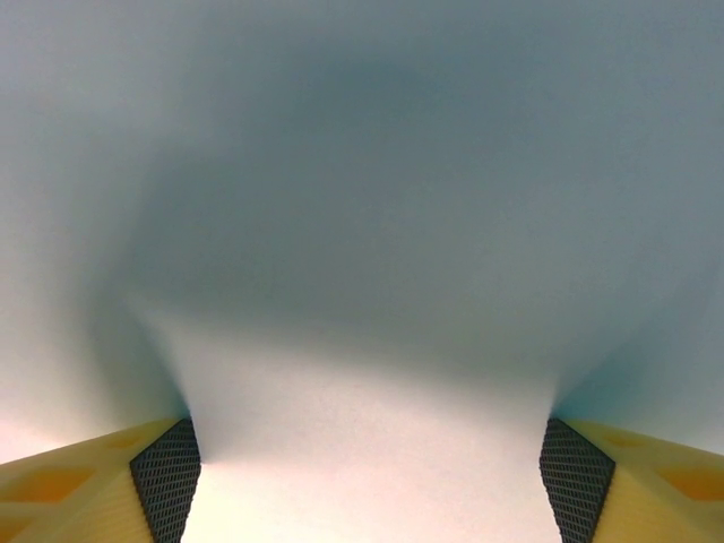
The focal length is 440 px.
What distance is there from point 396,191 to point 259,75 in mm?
26

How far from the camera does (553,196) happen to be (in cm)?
7.0

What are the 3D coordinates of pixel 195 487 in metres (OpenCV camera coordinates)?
(-0.035, 0.044, 0.093)

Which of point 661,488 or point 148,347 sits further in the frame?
point 148,347

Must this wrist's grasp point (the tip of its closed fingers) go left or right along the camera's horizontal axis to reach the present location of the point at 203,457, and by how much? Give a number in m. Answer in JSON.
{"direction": "left", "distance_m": 0.036}

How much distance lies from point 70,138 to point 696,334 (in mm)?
112

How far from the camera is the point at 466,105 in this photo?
6.5cm

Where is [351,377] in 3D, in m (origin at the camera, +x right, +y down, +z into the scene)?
(-0.002, 0.020, 0.086)

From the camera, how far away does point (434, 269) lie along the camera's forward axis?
0.250 ft

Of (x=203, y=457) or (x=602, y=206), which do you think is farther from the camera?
(x=203, y=457)

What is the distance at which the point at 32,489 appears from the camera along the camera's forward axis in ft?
0.215

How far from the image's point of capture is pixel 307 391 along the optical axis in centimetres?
8.7

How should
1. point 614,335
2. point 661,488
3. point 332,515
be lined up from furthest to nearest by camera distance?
point 332,515, point 614,335, point 661,488

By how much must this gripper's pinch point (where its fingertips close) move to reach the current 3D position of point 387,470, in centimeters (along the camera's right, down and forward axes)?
(0.4, 0.7, 0.2)

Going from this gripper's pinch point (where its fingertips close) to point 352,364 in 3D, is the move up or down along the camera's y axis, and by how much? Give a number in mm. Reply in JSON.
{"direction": "up", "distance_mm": 18}

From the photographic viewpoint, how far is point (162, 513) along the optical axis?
78 mm

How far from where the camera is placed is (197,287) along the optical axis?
0.256 feet

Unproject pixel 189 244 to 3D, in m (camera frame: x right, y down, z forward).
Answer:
(-0.029, -0.005, 0.075)

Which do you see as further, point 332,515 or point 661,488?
point 332,515

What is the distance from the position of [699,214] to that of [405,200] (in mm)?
48

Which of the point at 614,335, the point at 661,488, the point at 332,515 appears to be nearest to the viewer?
the point at 661,488

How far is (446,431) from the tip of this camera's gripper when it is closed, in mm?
16

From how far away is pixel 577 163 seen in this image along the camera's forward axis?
0.068 m

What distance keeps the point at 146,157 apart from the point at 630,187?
3.02 inches

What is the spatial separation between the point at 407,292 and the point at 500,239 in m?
0.018

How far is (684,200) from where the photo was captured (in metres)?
0.071
